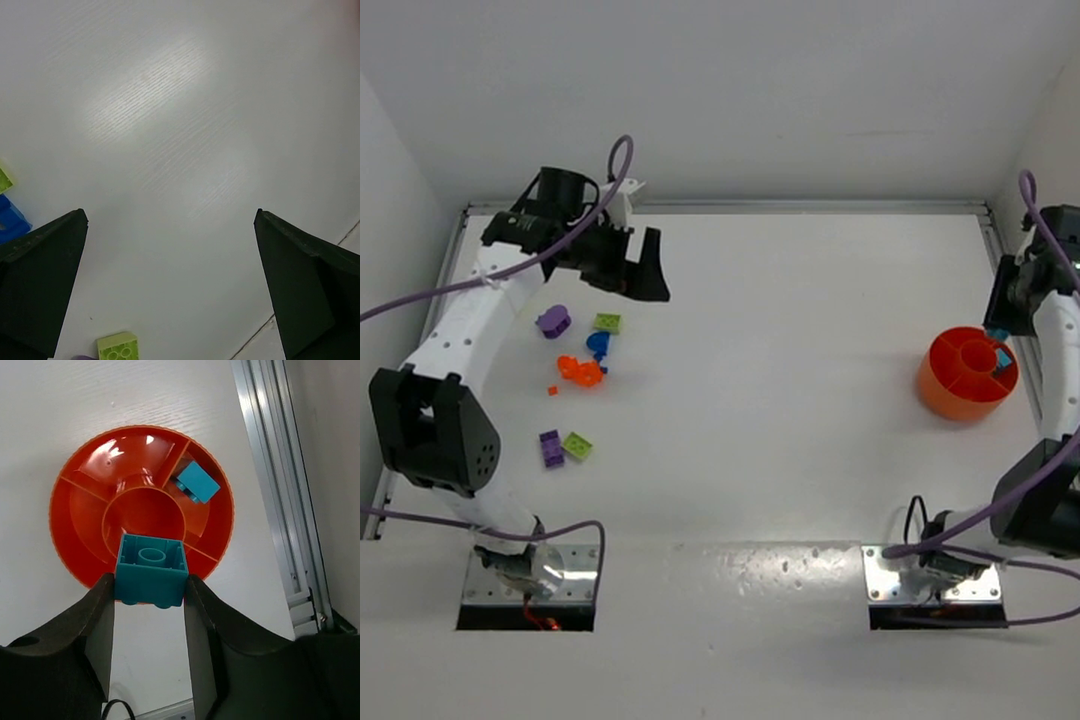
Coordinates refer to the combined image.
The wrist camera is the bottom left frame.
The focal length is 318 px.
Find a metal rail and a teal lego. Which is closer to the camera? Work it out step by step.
Metal rail: pixel (280, 470), depth: about 37.2 cm
Teal lego: pixel (150, 569), depth: about 13.8 cm
Compare the depths: 13.8 < 37.2
Answer: teal lego
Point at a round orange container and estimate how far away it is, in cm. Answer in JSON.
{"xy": [76, 513], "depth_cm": 29.4}
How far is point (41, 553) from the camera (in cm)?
35.1
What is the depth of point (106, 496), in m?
0.256
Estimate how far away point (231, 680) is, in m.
0.060
